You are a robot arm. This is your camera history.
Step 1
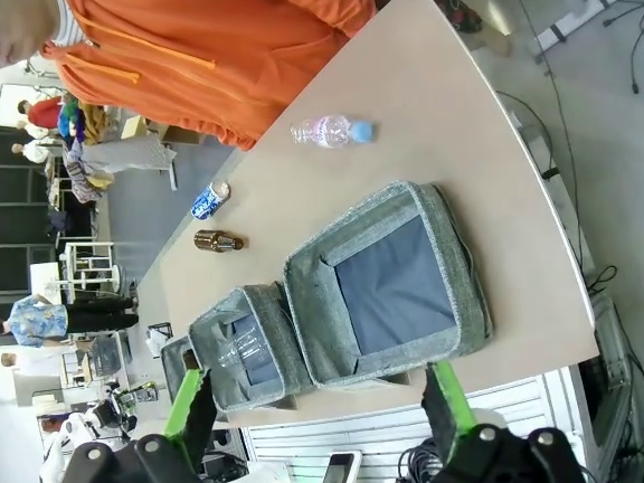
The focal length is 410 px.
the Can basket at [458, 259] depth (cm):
46.9
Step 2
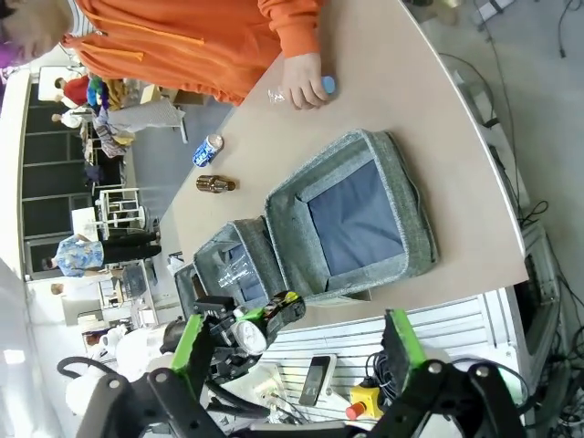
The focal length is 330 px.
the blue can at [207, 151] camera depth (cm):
93.6
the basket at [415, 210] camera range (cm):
44.5
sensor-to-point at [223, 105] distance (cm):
270.1
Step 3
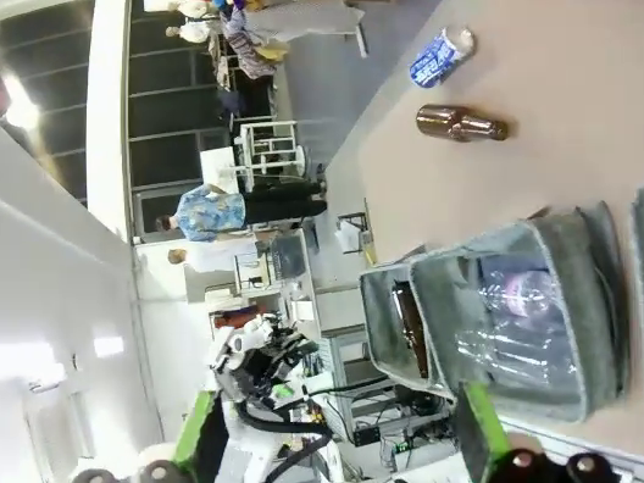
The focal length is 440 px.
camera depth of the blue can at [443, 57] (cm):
59.0
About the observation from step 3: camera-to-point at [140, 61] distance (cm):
647.1
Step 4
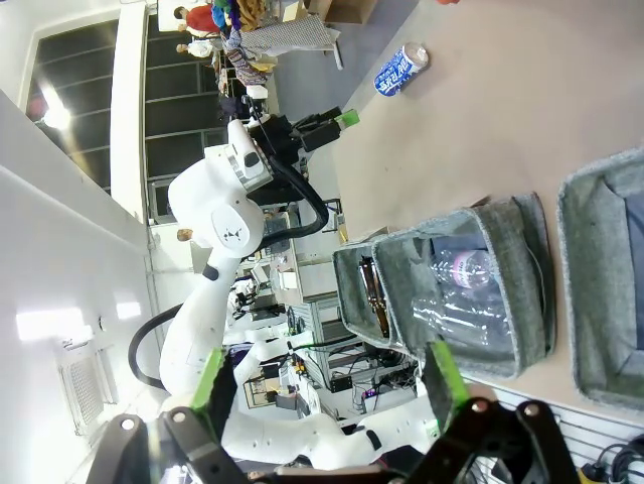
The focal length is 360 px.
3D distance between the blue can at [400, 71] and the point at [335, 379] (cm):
229.6
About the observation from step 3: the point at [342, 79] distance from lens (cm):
369.3
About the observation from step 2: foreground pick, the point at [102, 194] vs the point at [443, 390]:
point at [443, 390]
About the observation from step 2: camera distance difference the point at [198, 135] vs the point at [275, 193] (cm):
251.3
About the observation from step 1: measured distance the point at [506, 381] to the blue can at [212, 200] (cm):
75.9
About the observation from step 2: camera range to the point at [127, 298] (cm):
262.2
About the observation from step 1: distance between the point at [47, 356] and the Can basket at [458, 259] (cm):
535.9
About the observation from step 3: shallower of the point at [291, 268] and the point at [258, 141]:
point at [291, 268]
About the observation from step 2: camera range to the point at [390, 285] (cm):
54.0
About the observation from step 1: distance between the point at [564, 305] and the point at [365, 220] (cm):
30.1
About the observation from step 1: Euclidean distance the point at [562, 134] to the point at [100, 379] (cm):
306.3
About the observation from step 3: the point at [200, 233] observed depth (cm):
451.1
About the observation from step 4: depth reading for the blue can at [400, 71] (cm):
57.4
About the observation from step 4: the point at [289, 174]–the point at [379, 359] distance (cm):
222.4
